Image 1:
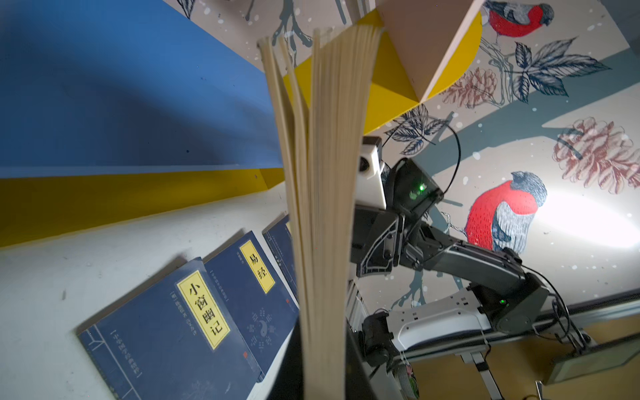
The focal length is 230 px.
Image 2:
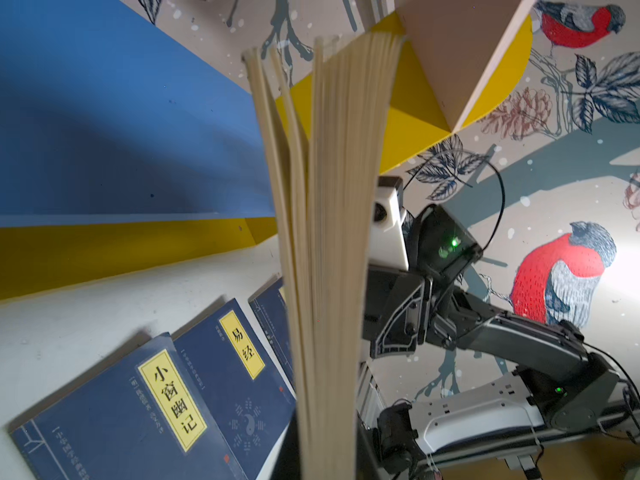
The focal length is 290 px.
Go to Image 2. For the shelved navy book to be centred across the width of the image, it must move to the right.
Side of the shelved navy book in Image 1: left.
